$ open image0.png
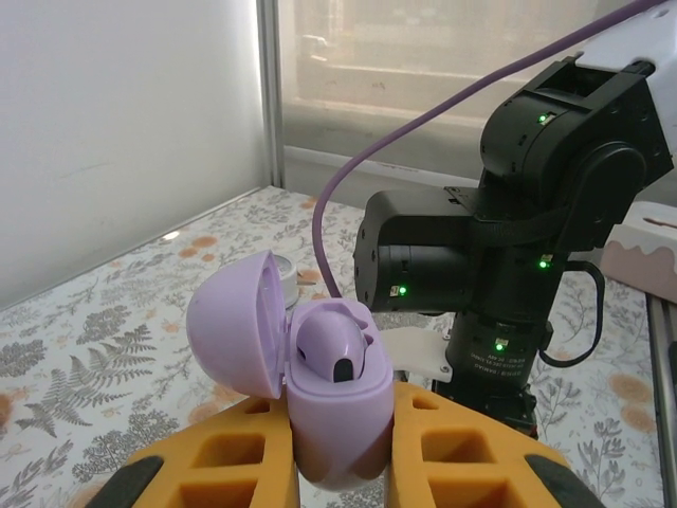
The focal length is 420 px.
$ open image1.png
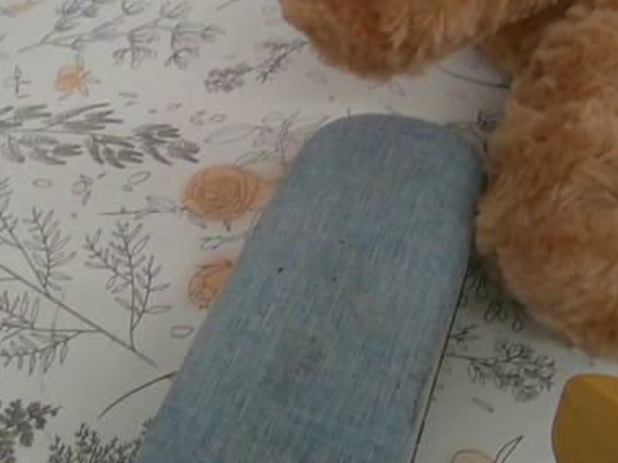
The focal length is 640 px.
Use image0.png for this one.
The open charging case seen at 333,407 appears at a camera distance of 7.0 cm.
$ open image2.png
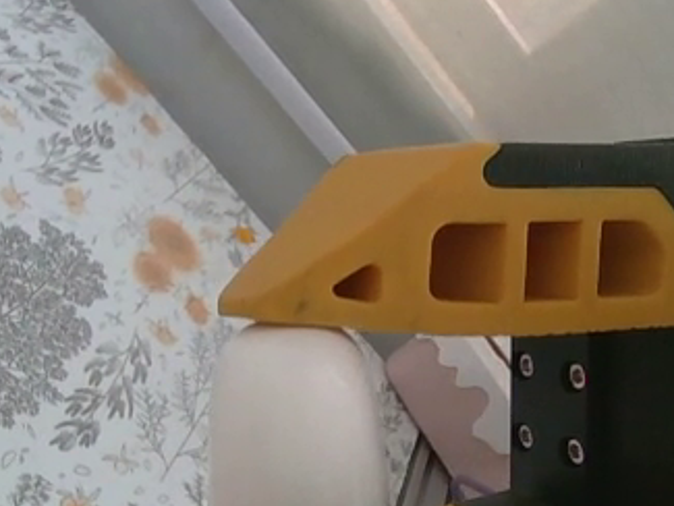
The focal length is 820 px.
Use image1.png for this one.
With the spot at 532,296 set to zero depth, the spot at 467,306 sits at 3.7 cm.
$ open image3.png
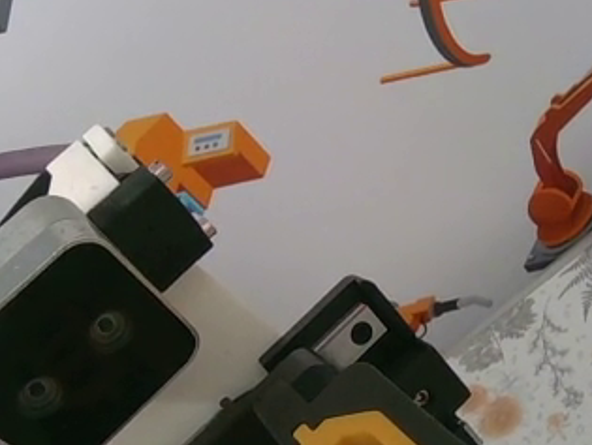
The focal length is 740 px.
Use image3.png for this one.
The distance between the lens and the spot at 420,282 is 75.3 cm.
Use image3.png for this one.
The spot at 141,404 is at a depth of 15.1 cm.
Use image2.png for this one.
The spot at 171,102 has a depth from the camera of 71.4 cm.
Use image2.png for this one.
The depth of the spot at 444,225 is 10.2 cm.
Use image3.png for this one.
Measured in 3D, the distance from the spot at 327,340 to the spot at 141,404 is 5.0 cm.
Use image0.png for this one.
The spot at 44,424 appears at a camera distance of 38.1 cm.
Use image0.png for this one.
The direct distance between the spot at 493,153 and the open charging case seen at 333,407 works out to 21.7 cm.
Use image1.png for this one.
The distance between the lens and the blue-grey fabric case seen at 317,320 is 16.6 cm.
